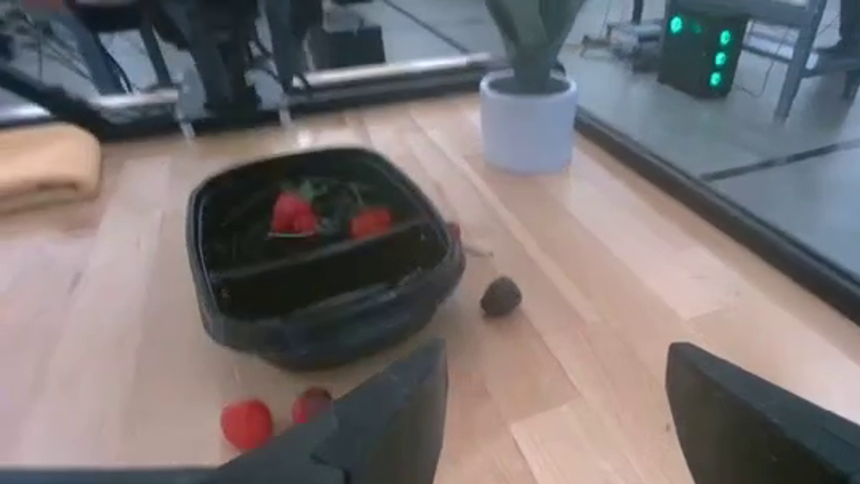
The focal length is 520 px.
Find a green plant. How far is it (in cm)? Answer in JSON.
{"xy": [534, 23], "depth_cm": 44.5}
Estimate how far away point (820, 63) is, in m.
3.13
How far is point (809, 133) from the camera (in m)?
2.82
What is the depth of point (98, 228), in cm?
43.5
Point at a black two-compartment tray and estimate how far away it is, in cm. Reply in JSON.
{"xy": [330, 321], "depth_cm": 27.2}
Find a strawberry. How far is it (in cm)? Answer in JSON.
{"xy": [245, 419], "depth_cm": 25.9}
